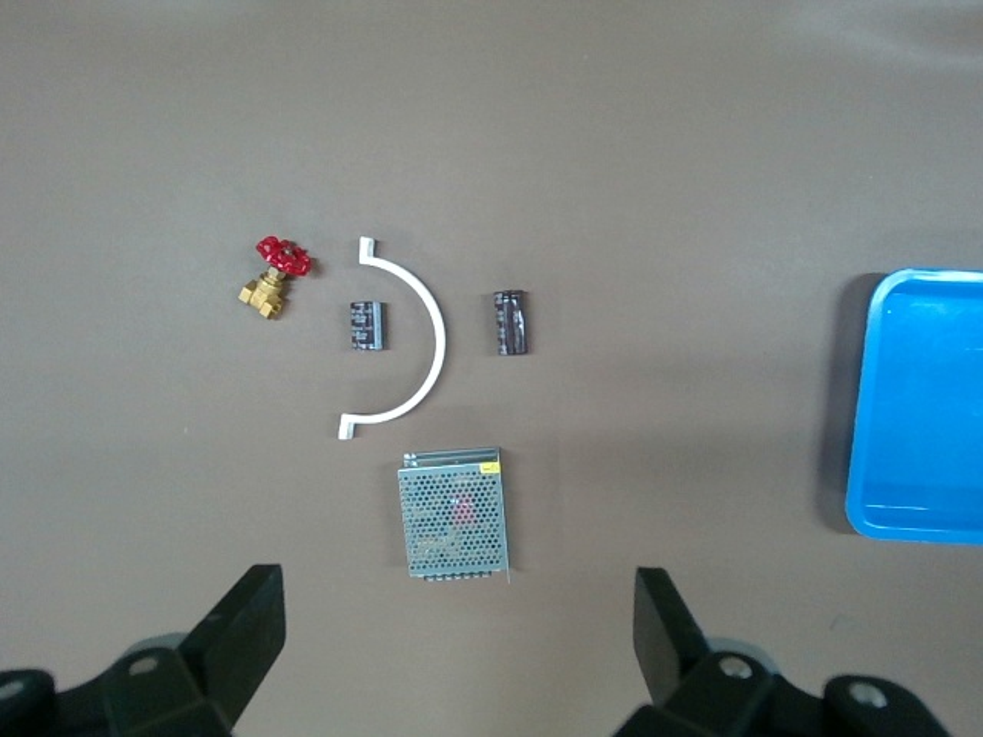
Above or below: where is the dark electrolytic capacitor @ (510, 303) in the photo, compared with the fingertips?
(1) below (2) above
2
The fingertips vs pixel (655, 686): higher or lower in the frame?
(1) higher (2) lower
1
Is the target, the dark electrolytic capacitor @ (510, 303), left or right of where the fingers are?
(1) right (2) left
1
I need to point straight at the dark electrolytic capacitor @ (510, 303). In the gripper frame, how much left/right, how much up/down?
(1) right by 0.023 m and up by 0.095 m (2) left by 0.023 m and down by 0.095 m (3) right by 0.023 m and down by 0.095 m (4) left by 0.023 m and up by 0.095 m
1
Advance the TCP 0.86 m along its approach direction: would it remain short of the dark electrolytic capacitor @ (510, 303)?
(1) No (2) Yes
1
